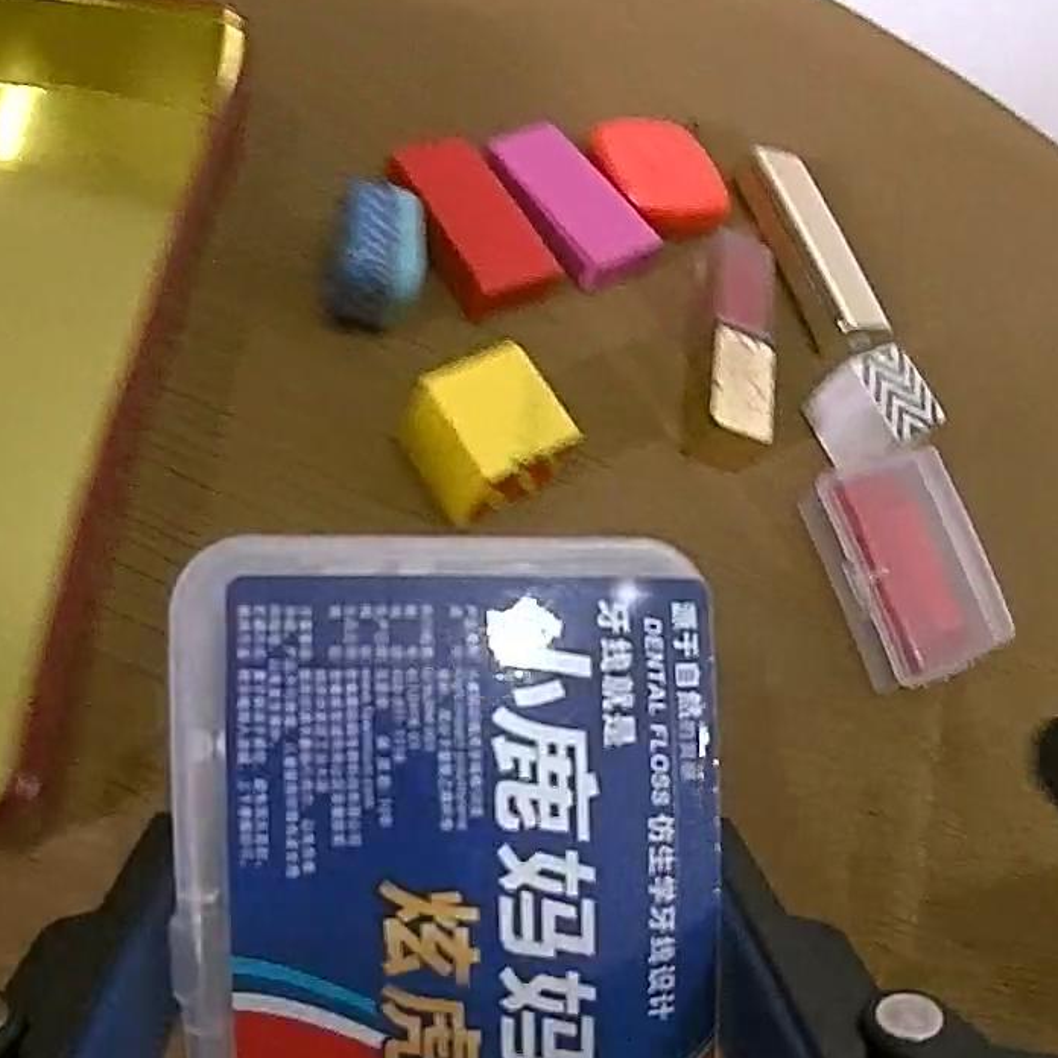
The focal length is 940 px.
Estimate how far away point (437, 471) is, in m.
0.235
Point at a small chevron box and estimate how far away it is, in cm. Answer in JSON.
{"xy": [876, 412], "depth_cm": 26.2}
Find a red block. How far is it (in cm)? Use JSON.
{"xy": [476, 225], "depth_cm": 26.4}
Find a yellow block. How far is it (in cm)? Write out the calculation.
Location: (491, 427)
Edge pixels: (412, 467), (555, 396)
Size in the image = sqrt((555 - 412)**2 + (467 - 396)**2) = 160 px
True size ~ 4.1 cm
Distance from the camera = focal length * true size / size in the image = 940 * 4.1 / 160 = 24.1 cm
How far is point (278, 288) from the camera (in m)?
0.258
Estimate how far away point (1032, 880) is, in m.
0.250
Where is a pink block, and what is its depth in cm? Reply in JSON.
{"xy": [575, 202], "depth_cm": 27.6}
